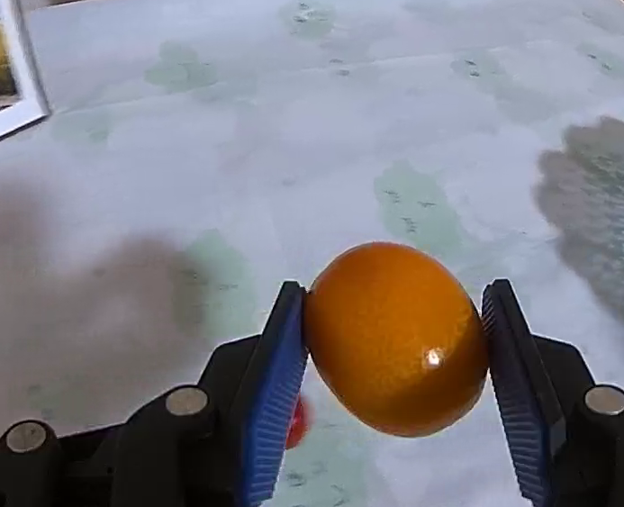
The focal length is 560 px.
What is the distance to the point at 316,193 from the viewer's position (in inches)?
12.37

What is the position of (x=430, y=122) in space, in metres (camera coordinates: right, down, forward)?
(0.079, -0.087, 0.357)

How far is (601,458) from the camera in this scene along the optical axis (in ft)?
0.220

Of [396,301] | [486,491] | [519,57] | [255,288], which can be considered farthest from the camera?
[519,57]

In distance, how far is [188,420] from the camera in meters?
0.078

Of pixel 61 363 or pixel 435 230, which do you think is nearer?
pixel 61 363

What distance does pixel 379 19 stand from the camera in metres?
0.433

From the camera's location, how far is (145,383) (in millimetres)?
240

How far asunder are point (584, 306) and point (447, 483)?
0.124 metres

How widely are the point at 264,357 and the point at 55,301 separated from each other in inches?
8.16

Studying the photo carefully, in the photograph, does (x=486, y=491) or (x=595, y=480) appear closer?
(x=595, y=480)

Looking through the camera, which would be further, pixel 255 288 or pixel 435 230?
pixel 435 230

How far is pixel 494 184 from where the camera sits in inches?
12.84

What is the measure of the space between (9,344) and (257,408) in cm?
21.6

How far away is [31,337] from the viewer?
0.811ft

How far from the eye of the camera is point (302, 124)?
0.348m

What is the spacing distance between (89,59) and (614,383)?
15.86 inches

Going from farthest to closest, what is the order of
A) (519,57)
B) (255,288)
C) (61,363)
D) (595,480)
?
(519,57) > (255,288) > (61,363) > (595,480)

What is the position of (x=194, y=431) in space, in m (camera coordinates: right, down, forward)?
(-0.017, 0.026, 0.077)

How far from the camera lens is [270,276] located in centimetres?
27.9

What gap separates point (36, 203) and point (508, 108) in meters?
0.323

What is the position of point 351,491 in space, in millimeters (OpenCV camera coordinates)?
(13, 100, 216)
